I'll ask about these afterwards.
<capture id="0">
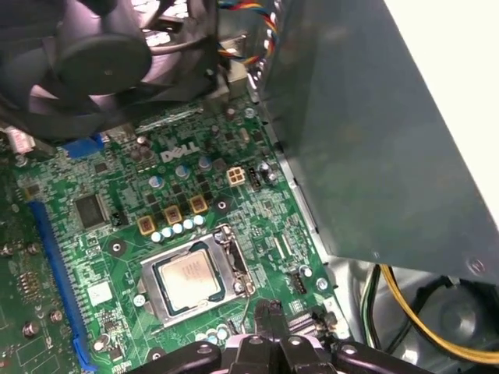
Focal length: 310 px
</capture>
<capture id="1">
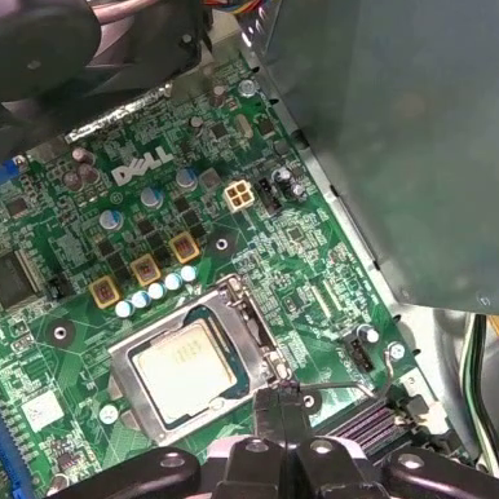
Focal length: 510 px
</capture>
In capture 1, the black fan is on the left.
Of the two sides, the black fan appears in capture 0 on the left.
